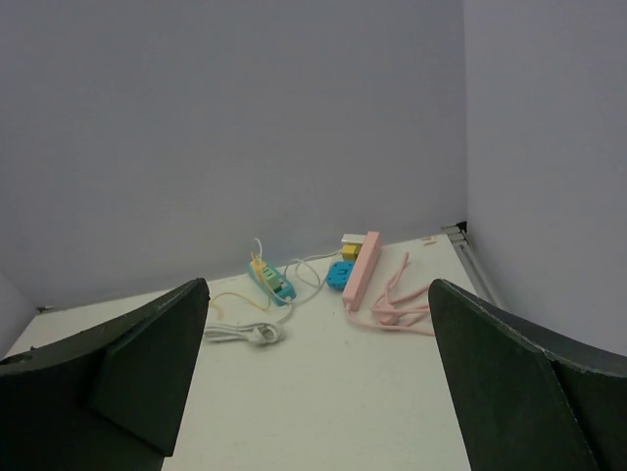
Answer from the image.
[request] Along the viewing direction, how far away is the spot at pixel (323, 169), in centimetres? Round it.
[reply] The spot at pixel (323, 169) has a depth from the camera of 84 cm.
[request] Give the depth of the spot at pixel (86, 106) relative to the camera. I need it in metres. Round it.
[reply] The z-distance from the camera to the spot at pixel (86, 106) is 0.74 m.
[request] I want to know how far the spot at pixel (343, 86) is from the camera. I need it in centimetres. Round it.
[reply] Relative to the camera, the spot at pixel (343, 86) sits at a depth of 74 cm.
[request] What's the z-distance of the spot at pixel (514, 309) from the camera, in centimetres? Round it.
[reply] The camera is separated from the spot at pixel (514, 309) by 71 cm.
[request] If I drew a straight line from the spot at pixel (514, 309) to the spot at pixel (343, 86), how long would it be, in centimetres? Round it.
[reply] From the spot at pixel (514, 309) to the spot at pixel (343, 86) it is 53 cm.
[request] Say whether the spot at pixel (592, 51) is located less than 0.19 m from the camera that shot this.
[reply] No.
